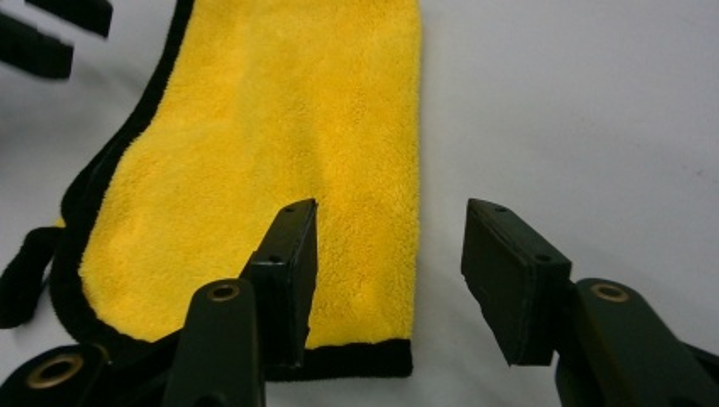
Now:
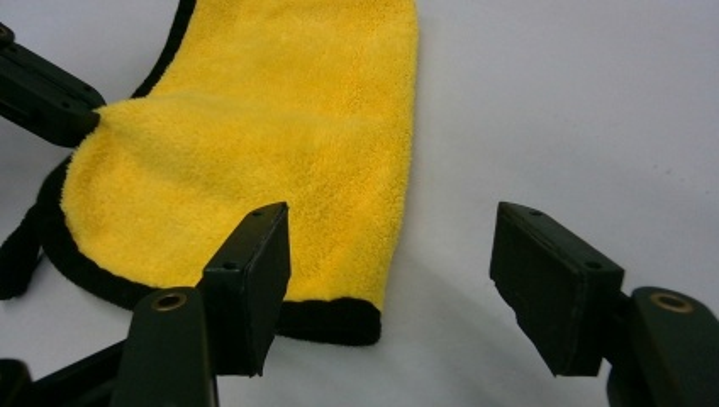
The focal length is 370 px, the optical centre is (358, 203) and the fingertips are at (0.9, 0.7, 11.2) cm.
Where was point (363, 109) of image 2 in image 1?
[366, 118]
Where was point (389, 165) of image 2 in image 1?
[402, 183]
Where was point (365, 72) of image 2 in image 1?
[366, 77]
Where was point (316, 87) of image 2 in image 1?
[316, 96]
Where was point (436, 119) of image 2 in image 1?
[442, 123]
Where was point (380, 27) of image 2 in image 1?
[381, 26]
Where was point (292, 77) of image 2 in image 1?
[291, 85]
